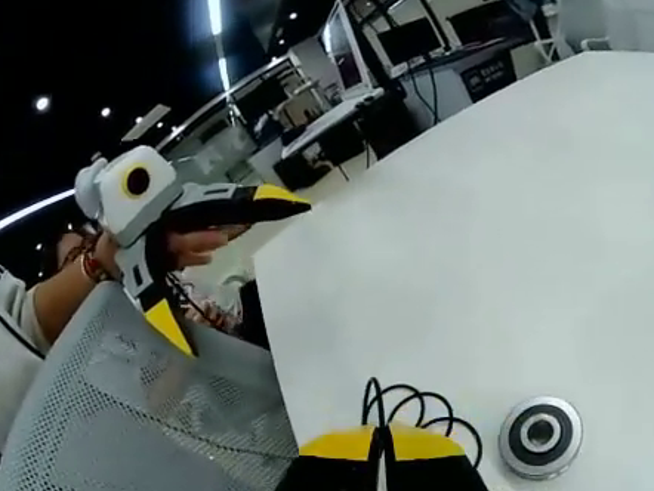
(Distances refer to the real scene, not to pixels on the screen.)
Prompt: I want to know how far the point at (557, 370) is from the point at (277, 348). Reply in plain English.
Response: Estimated: 25 centimetres.

Prompt: distance from camera to the point at (381, 25)? Reply in plain English.
Response: It's about 383 centimetres away.

Prompt: Find the distance between the point at (237, 46) and the camera. Reply in plain English.
Response: Around 388 centimetres.

